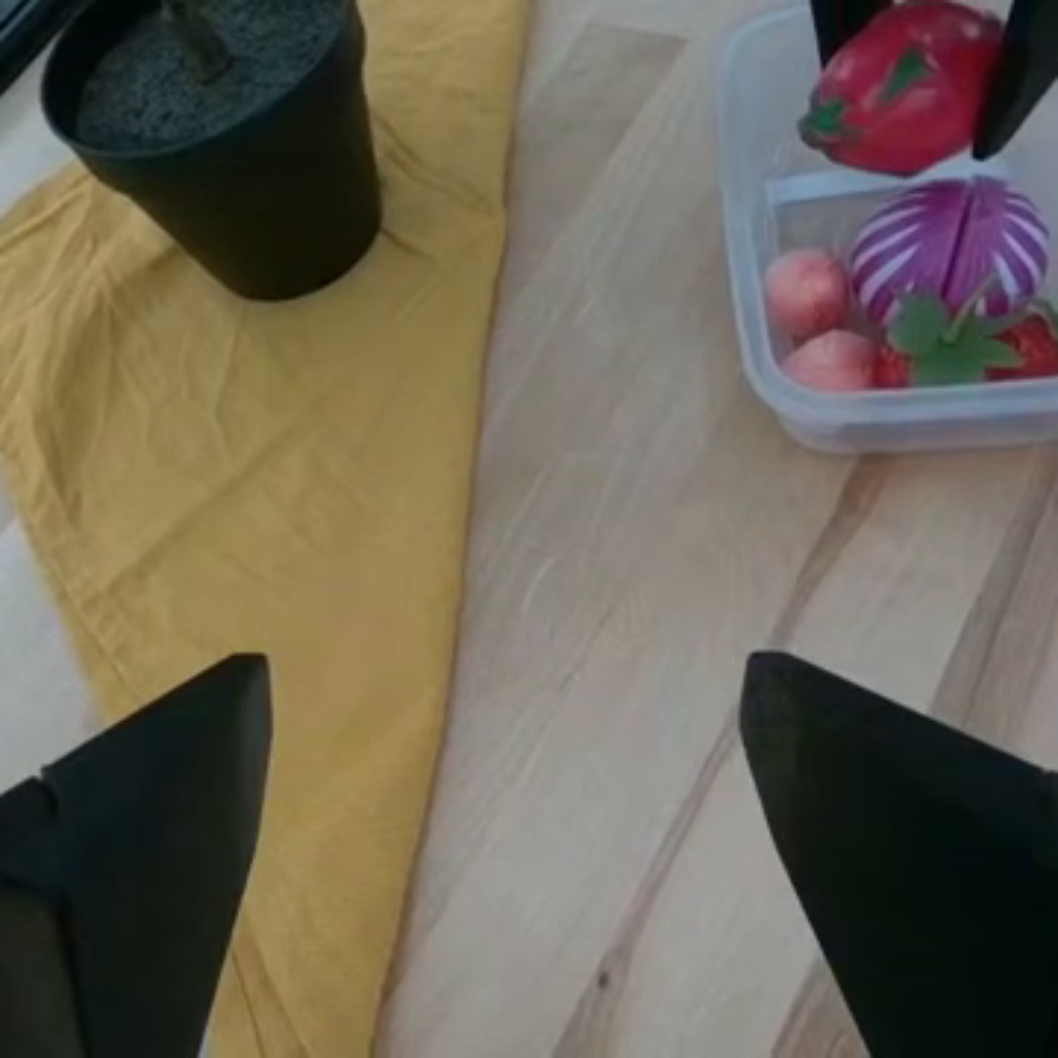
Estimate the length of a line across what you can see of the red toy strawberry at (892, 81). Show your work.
Physical span ≈ 4.3 cm
Edges: (831, 62), (980, 108)
Apparent span = √((980 − 831)² + (108 − 62)²) = 156 px
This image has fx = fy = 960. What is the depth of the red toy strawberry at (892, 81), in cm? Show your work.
Depth = focal length × physical span ÷ apparent span = 960 × 4.3 ÷ 156 = 26.5 cm
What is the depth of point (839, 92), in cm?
27.4
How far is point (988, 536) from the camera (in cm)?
28.3
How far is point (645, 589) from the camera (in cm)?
30.3
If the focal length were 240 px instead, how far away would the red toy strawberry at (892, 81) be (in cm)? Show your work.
Depth = focal length × physical span ÷ apparent span = 240 × 4.3 ÷ 156 = 6.6 cm
